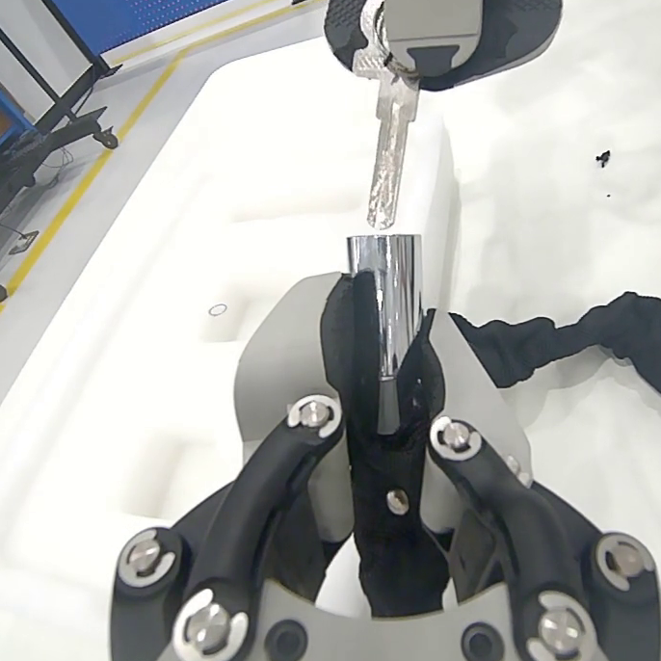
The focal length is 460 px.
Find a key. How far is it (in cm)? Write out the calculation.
Location: (399, 93)
Endpoints: (387, 228), (398, 74)
Size in pixels = sqrt((398 - 387)^2 + (228 - 74)^2) = 154 px
Real size: about 3.9 cm
Distance from the camera = focal length * real size / size in pixels = 460 * 3.9 / 154 = 11.6 cm
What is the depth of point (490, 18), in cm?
11.0
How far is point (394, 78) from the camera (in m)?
0.115
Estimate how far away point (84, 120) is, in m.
2.292
